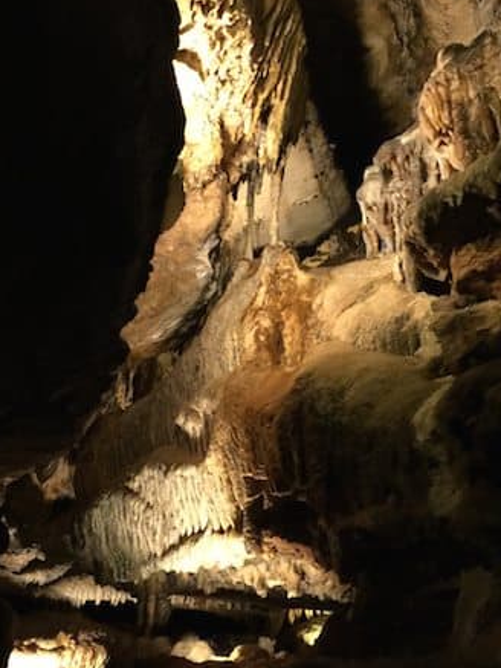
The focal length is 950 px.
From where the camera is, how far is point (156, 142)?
3599mm

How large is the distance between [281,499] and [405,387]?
176 centimetres

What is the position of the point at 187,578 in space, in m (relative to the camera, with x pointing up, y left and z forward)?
(-2.25, 0.59, 8.82)

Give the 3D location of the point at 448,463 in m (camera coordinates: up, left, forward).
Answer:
(-0.84, -1.28, 6.22)

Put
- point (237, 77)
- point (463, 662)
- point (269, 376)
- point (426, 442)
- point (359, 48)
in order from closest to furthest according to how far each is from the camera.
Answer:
point (463, 662) < point (426, 442) < point (269, 376) < point (237, 77) < point (359, 48)

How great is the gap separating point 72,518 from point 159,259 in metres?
3.24

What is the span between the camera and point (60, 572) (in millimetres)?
9319

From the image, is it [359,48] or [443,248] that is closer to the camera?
[443,248]

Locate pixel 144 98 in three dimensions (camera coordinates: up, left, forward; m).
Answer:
(0.84, 0.38, 3.34)

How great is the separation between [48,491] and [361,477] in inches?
182

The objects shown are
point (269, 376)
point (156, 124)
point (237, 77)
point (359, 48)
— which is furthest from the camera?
point (359, 48)

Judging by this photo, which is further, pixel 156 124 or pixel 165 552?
pixel 165 552

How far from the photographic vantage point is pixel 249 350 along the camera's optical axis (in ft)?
31.2

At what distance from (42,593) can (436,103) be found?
5.66 meters

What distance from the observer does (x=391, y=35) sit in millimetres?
12855

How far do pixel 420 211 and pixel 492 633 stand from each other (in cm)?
337

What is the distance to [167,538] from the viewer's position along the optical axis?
979cm

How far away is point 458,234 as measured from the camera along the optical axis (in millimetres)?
7136

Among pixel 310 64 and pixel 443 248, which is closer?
pixel 443 248

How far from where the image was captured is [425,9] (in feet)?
39.3

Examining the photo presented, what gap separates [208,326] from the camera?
10.7 metres

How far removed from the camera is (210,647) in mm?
8361

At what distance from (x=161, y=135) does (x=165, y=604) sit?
588cm
